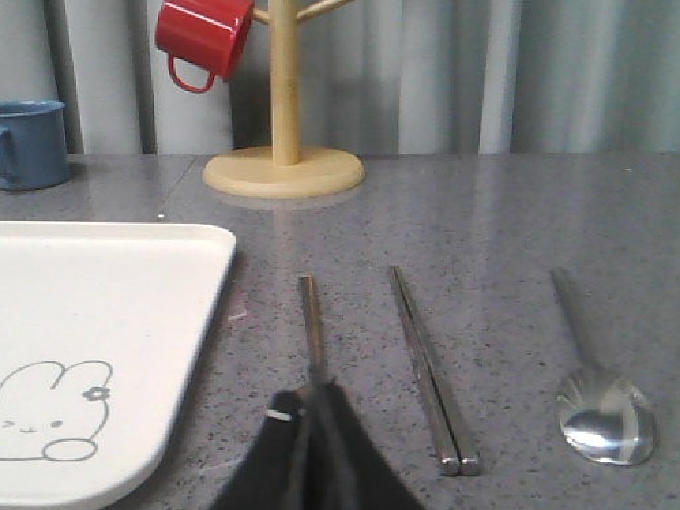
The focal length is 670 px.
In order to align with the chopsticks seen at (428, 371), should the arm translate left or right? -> right
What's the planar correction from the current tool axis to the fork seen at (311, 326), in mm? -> right 2, then down 87
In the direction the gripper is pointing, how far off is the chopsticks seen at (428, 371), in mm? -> 170
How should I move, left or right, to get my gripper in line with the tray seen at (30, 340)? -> left
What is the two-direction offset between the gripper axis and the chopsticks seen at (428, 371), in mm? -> right 55, then down 86
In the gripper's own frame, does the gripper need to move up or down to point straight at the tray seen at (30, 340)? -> down
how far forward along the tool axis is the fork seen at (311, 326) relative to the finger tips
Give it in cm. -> 21.7
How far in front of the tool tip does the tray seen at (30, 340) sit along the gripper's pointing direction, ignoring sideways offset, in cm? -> 20.3
